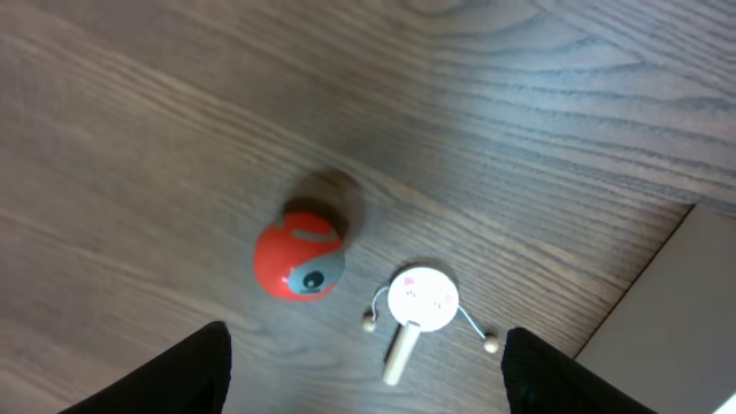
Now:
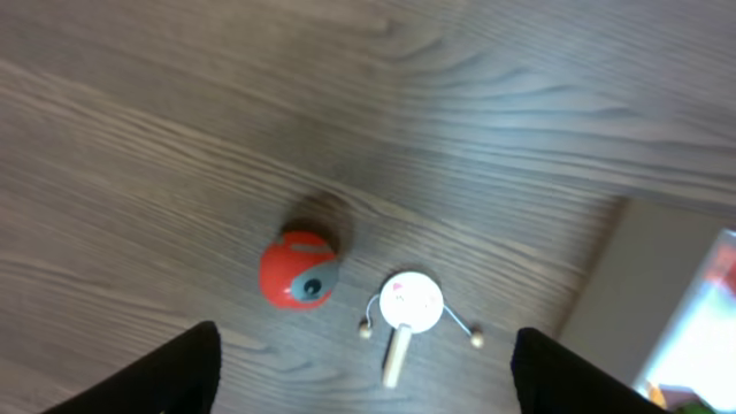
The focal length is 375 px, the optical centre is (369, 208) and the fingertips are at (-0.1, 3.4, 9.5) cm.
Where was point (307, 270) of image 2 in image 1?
[309, 260]
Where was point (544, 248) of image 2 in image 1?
[582, 255]
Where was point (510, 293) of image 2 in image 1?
[534, 300]
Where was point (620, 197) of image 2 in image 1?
[685, 205]
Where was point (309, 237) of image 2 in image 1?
[314, 221]
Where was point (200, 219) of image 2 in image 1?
[193, 187]
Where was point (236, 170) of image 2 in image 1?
[235, 136]
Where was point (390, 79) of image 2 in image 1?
[424, 40]
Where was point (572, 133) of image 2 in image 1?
[640, 125]
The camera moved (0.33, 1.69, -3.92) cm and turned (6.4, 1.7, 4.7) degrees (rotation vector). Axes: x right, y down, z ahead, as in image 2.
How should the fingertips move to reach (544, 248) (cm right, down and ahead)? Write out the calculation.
Same point in image 1: (582, 255)
Lens distortion: small
Corrected for the turn = (582, 255) rotated by (-6.4, -1.7, -4.7) degrees = (576, 280)
Shift in x = 576 − 544 = 32 px
Pixels from centre = 576 − 369 = 207 px
Depth = (focal length × move right − pixels from centre × move ahead) ÷ shift = (375 × 0.33 − 207 × (-3.92)) ÷ 32 = (123.75 − (-811.44)) ÷ 32 = 935.19 ÷ 32 = 29.2 cm
Right of the camera = (x − centre x) × depth ÷ focal length = (544 − 369) × 29.2 ÷ 375 = 13.6 cm
Down from the camera = (y − centre y) × depth ÷ focal length = (248 − 208) × 29.2 ÷ 375 = 3.1 cm
Offset = (right, down, depth) − fingertips = (13.6, 3.1, 29.2) − (-0.1, 3.4, 9.5) = (13.7, -0.3, 19.7) cm
Between the fingers? no
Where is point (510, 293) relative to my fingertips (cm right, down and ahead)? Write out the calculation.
Same point in image 1: (534, 300)
Lens distortion: small
Corrected for the turn = (534, 300) rotated by (-6.4, -1.7, -4.7) degrees = (535, 330)
Shift in y = 330 − 293 = 37 px
Pixels from centre = 330 − 208 = 122 px
Depth = (focal length × move down − pixels from centre × move ahead) ÷ shift = (375 × 1.69 − 122 × (-3.92)) ÷ 37 = (633.75 − (-478.24)) ÷ 37 = 1111.99 ÷ 37 = 30.1 cm
Right of the camera = (x − centre x) × depth ÷ focal length = (510 − 369) × 30.1 ÷ 375 = 11.3 cm
Down from the camera = (y − centre y) × depth ÷ focal length = (293 − 208) × 30.1 ÷ 375 = 6.8 cm
Offset = (right, down, depth) − fingertips = (11.3, 6.8, 30.1) − (-0.1, 3.4, 9.5) = (11.4, 3.4, 20.6) cm
Between the fingers? no
